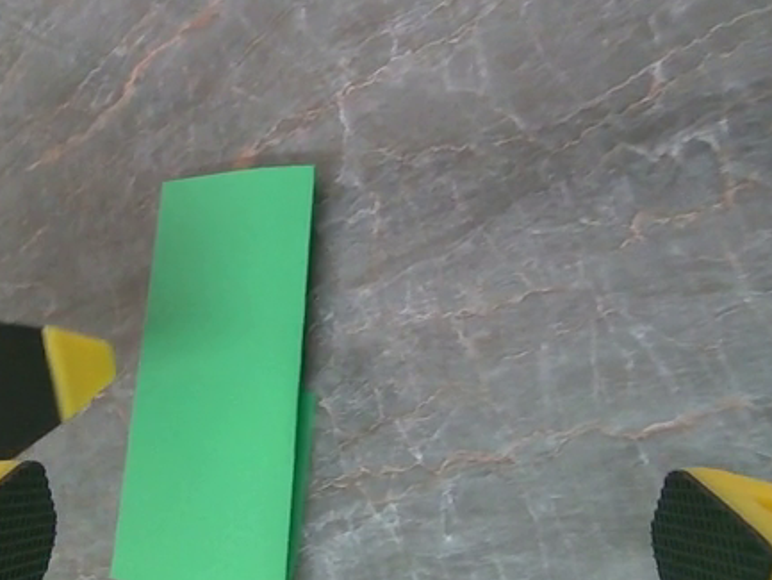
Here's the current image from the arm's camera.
remaining end effector advance to the paper at (221,420)?
Answer: Approximately 6.9 in
Am I to the right of the paper at (221,420), meaning I should slide left? Reply YES or NO.
Answer: YES
